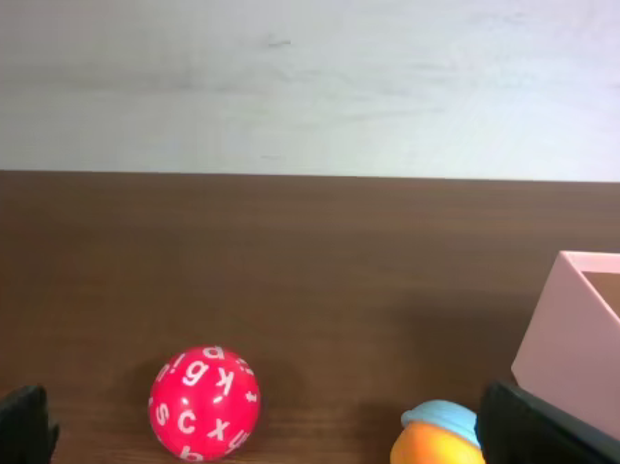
The blue cap: does the gripper go up or down in its camera picture to point straight at it? down
Compared with the jaws, is the blue cap on the left or the right? right
Along the gripper's pointing direction, how far is the fingertip plane from the blue cap (cm)? 10
gripper to the ball: go left or go right? left
How much distance separates the camera from the ball (cm)? 24
